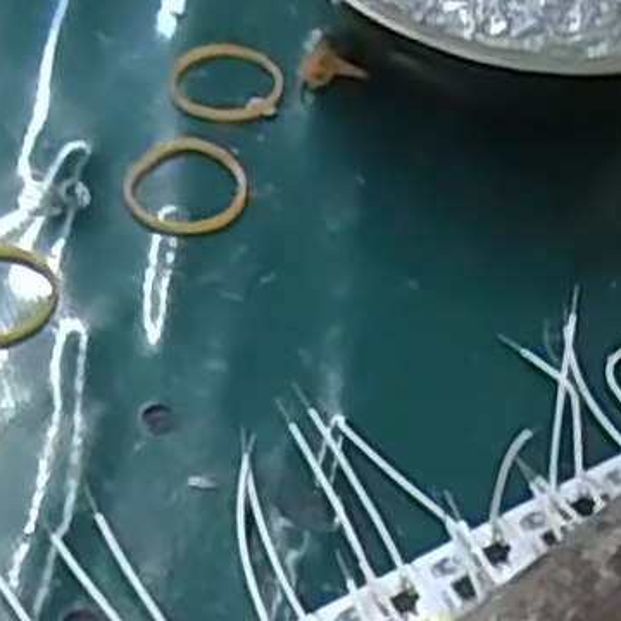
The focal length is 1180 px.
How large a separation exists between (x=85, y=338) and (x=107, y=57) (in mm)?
104

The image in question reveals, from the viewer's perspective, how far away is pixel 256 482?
0.24 meters

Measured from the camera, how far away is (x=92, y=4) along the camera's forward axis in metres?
0.35

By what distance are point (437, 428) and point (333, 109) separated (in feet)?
0.35

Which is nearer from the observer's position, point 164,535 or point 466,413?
point 164,535

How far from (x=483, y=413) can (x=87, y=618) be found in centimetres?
9.7

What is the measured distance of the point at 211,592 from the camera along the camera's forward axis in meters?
0.22

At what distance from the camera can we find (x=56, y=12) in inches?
13.54

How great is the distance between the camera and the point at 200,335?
267 millimetres

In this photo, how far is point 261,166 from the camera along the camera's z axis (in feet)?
1.01

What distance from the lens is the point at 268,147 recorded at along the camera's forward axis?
0.31m

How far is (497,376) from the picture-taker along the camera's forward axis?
26.4cm

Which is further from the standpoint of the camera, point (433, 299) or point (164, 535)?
point (433, 299)

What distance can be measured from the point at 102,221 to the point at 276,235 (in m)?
0.04

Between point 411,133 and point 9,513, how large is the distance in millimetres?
143

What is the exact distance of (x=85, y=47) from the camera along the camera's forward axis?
336 millimetres

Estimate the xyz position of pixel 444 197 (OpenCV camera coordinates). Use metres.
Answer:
(0.033, -0.028, 0.303)

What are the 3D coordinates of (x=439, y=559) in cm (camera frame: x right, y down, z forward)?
(2.5, 4.9, 22.9)

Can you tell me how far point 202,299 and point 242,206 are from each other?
32mm

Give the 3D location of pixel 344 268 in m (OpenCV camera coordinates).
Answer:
(0.008, -0.010, 0.286)
